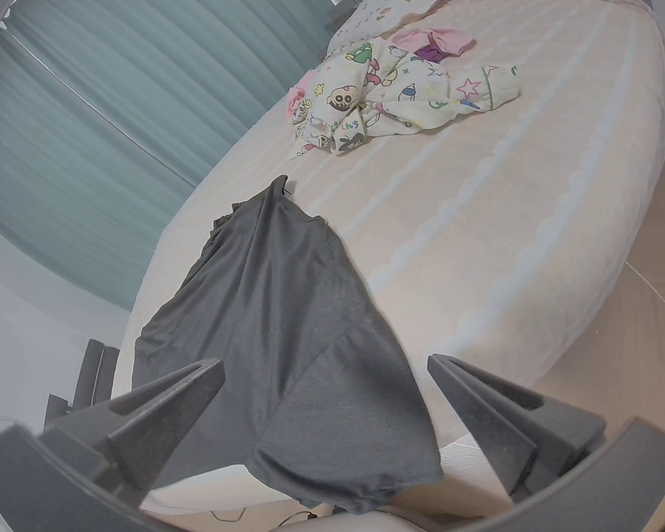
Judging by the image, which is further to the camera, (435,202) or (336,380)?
(435,202)

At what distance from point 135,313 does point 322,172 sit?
3.186ft

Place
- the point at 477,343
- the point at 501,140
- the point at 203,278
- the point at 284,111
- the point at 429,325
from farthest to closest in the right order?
the point at 284,111, the point at 203,278, the point at 501,140, the point at 429,325, the point at 477,343

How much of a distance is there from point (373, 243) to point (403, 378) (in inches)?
4.76

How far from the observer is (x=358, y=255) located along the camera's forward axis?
213 mm

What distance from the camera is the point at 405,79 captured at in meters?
0.22

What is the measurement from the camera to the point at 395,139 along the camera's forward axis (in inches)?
10.53

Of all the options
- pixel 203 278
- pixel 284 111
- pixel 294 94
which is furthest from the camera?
pixel 284 111

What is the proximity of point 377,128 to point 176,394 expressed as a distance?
1.129 feet

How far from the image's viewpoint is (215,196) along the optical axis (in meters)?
0.69

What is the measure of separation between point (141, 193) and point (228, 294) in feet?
5.79

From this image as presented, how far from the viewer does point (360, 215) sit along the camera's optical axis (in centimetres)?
23.8

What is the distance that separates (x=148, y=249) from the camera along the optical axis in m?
1.61

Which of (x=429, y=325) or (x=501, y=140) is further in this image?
(x=501, y=140)

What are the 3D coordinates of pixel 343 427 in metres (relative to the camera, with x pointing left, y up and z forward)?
(-0.009, -0.113, 0.139)

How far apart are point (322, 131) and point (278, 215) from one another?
14.1cm

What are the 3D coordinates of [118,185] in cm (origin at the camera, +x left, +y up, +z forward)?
(162.6, 58.3, 119.0)

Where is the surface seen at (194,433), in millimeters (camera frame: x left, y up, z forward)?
(161, -204, 204)

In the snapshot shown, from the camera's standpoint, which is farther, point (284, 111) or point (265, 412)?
point (284, 111)

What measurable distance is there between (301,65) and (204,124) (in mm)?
809

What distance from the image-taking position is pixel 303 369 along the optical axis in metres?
0.18

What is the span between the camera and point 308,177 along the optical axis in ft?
1.15

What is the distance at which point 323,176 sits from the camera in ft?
1.07
